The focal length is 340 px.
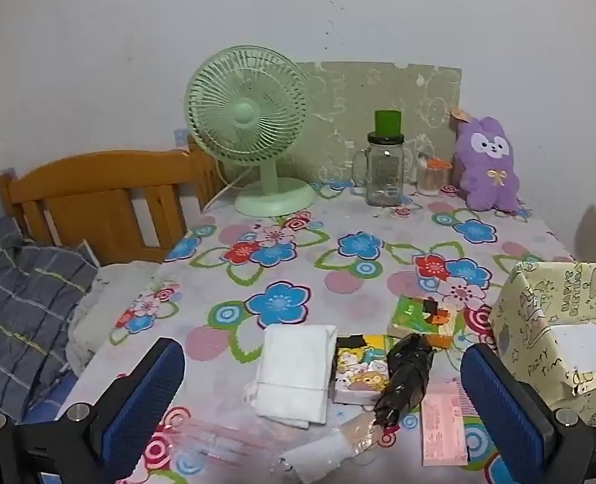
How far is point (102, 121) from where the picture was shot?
815 millimetres

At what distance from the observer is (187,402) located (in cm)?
29.6

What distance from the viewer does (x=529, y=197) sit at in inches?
28.94

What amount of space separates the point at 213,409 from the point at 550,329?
0.31 metres

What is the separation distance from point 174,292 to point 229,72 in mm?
371

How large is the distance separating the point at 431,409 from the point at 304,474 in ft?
0.41

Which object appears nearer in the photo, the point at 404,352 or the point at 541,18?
the point at 404,352

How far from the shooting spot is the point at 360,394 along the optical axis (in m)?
0.27

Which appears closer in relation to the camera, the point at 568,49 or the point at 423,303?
the point at 423,303

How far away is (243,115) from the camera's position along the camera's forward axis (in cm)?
54.3

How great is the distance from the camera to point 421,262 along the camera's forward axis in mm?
491

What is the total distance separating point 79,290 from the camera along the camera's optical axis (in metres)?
0.81

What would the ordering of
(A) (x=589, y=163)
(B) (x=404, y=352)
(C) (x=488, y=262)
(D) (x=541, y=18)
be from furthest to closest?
1. (A) (x=589, y=163)
2. (D) (x=541, y=18)
3. (C) (x=488, y=262)
4. (B) (x=404, y=352)

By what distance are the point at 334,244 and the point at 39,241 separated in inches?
44.91

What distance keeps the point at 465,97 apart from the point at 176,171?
28.87 inches

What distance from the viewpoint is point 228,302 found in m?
0.45

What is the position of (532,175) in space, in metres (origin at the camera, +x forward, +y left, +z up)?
(0.708, -0.603, 0.177)

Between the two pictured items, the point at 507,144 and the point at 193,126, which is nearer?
the point at 193,126

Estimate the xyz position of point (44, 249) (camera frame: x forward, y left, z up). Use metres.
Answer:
(0.929, 0.882, -0.023)

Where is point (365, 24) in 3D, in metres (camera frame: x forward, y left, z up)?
(0.632, -0.142, 0.487)

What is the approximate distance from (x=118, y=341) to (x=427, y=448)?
14.76 inches

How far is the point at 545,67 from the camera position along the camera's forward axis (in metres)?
0.58

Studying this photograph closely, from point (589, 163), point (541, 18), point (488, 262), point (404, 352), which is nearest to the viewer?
point (404, 352)
